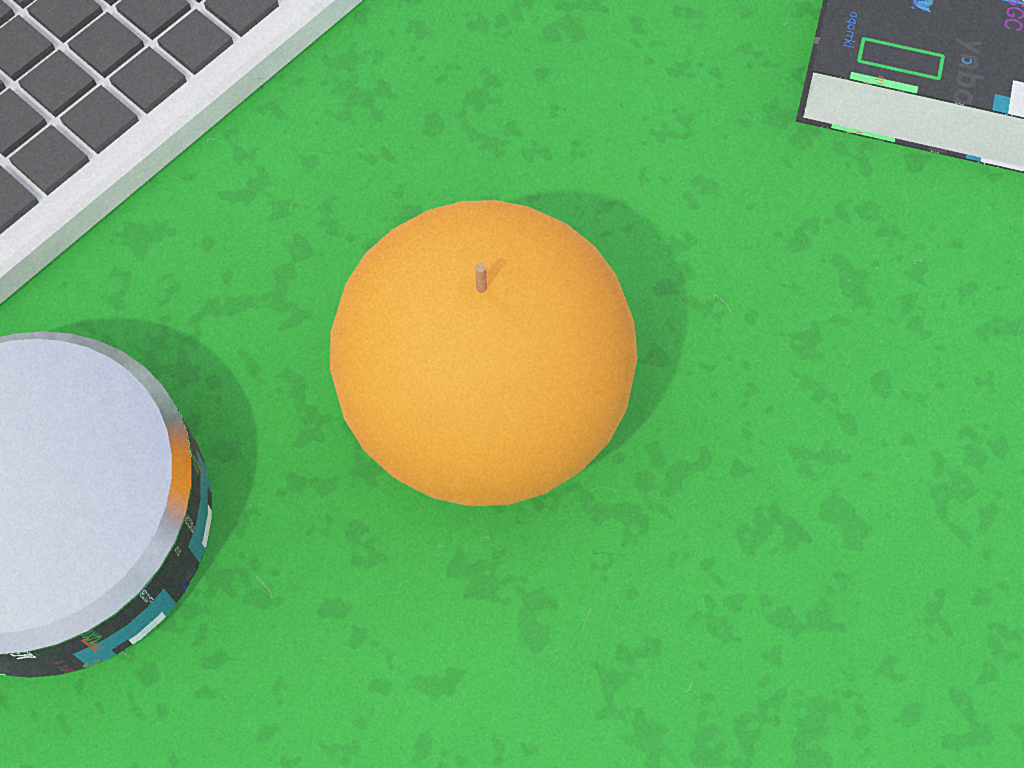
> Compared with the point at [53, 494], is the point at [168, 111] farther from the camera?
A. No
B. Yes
B
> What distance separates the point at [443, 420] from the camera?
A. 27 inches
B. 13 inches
B
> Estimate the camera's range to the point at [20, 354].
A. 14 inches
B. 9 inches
A
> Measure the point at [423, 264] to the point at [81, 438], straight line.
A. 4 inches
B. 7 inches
A
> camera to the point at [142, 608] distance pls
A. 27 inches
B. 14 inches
B
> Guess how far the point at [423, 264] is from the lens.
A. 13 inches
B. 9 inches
A
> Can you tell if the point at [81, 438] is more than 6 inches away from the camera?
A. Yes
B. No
A
